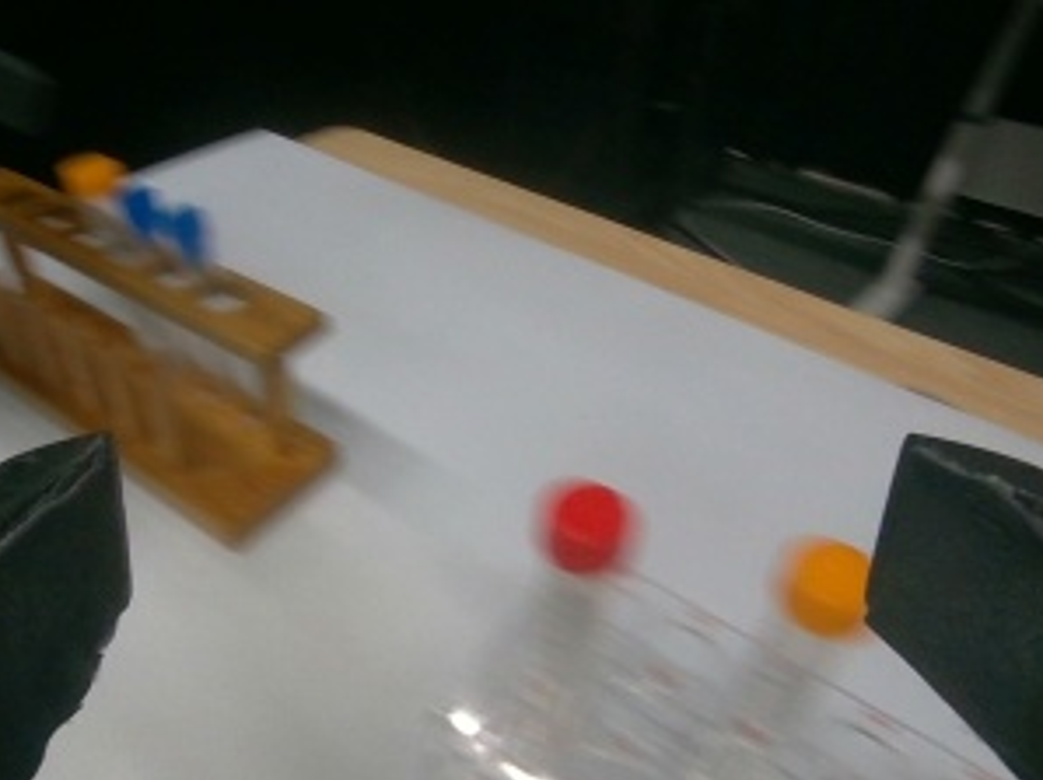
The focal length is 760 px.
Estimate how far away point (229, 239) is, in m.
0.53
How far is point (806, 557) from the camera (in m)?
0.17
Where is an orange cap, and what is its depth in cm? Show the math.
Location: (824, 585)
Endpoints: (821, 633), (828, 539)
Span in the image = √((828 - 821)² + (633 - 539)²) = 94 px
Real span ≈ 2.1 cm
Depth = focal length × real span / span in the image = 760 × 2.1 / 94 = 17.0 cm
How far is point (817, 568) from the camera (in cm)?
16.6
